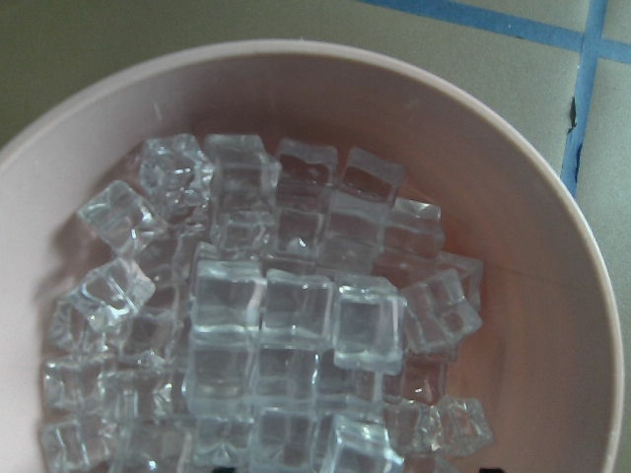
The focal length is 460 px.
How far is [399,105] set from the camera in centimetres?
13.8

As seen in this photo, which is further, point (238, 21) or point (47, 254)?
point (238, 21)

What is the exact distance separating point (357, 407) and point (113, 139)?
0.12 m

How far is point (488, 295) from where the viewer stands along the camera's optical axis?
180 mm

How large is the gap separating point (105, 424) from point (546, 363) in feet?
0.52

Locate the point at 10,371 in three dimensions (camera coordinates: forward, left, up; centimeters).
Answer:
(15.0, 10.1, -4.5)

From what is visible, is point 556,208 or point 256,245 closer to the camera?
point 556,208

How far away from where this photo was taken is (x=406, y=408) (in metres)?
0.18

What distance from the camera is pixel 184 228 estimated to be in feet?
0.53

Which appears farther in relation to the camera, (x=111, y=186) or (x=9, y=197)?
(x=111, y=186)

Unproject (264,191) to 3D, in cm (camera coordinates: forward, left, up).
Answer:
(16.5, 1.9, 1.6)

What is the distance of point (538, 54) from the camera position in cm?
23.1

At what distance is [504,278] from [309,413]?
3.47 inches

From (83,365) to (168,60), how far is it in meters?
0.11

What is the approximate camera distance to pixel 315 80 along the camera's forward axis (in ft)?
0.43

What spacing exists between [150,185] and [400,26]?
143mm

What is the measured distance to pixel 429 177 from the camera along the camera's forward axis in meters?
0.17

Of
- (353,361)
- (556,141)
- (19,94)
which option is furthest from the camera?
(556,141)

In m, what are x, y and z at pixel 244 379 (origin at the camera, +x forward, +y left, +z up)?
(0.161, 0.026, -0.051)

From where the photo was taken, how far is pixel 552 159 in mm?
235

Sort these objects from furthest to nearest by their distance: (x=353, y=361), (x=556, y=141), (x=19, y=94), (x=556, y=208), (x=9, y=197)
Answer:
(x=556, y=141) > (x=19, y=94) > (x=353, y=361) > (x=556, y=208) > (x=9, y=197)

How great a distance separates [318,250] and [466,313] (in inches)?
2.35

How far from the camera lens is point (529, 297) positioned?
0.16 metres
